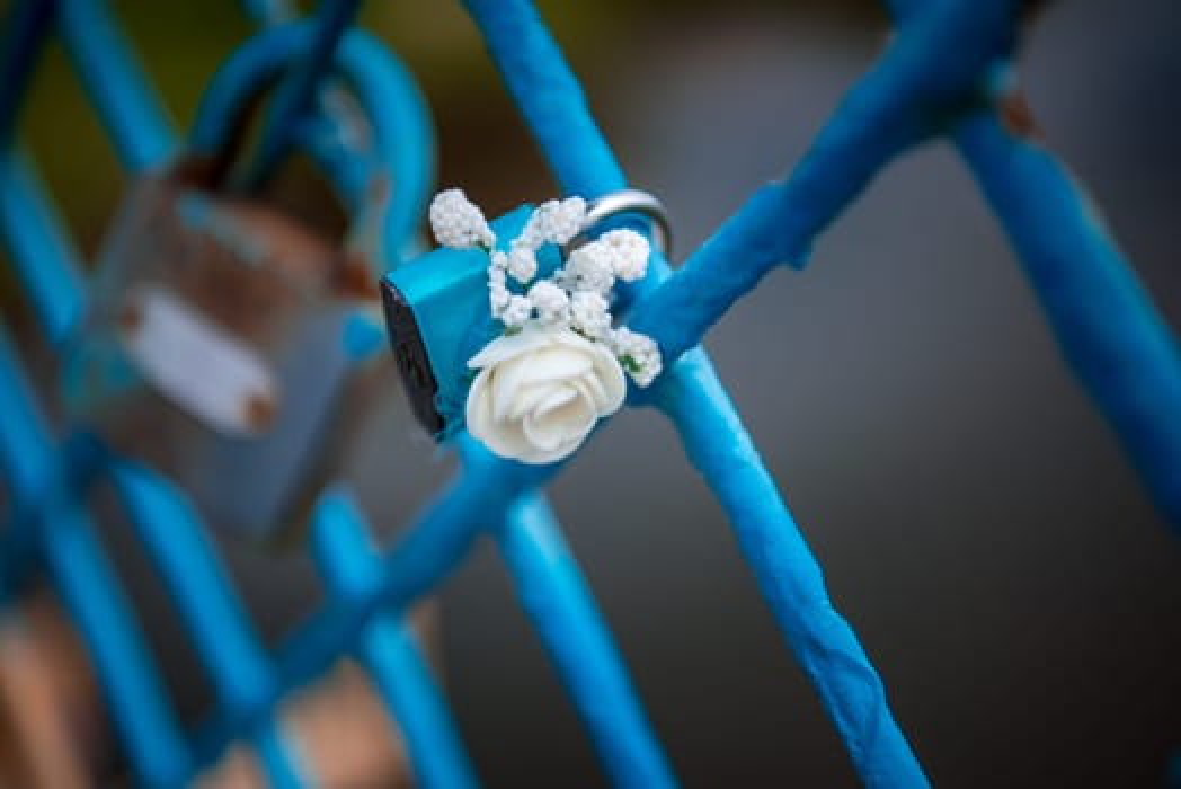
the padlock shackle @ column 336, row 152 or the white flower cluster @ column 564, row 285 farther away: the padlock shackle
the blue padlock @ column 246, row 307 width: 6 cm
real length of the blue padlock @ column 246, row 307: 9 cm
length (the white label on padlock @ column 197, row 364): 4 cm
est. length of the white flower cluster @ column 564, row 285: 3 cm
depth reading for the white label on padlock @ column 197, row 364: 30 cm
